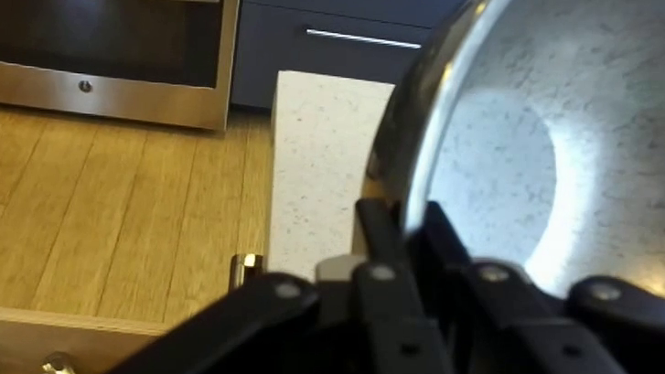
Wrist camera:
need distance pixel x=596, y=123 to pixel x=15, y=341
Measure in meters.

0.498 m

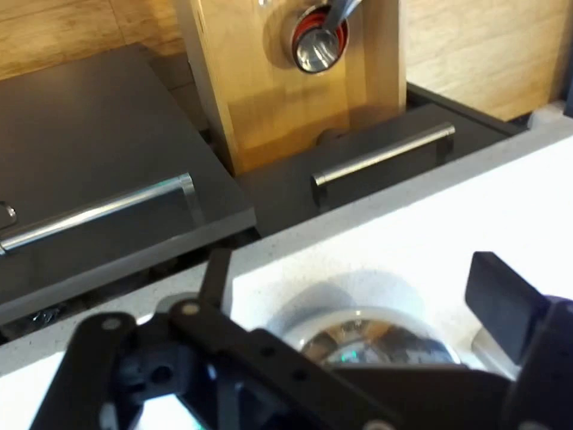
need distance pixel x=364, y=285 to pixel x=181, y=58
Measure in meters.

0.850 m

